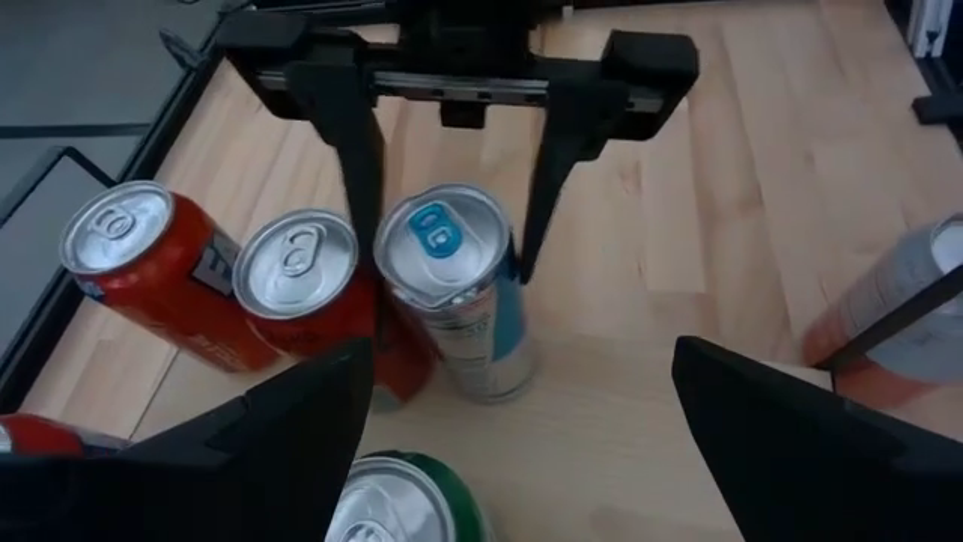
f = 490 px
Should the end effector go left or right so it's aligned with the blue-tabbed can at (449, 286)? left
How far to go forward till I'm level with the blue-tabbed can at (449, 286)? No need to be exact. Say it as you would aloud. seven centimetres
